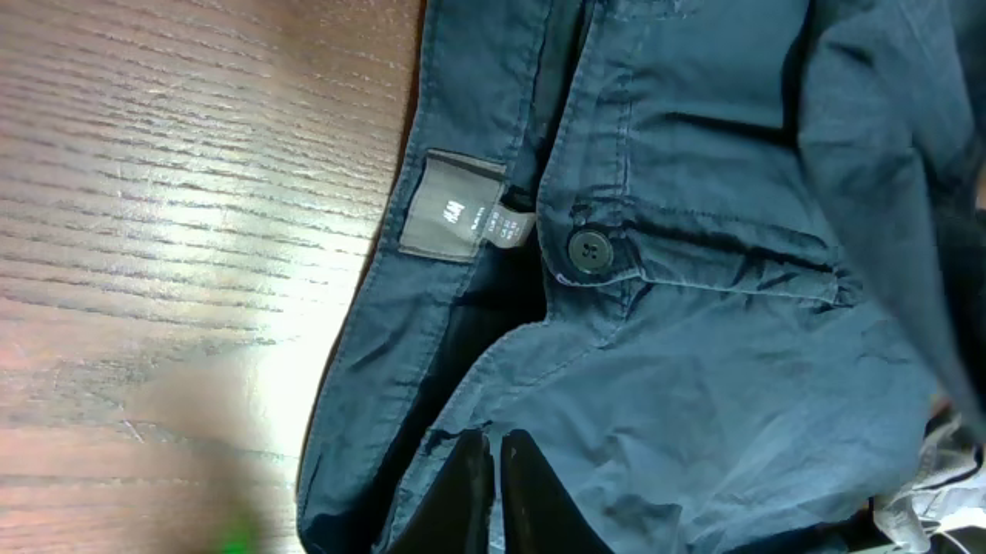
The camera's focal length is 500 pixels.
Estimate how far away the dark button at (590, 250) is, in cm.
18.6
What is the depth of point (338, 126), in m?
0.16
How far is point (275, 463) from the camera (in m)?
0.22
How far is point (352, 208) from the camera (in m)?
0.18
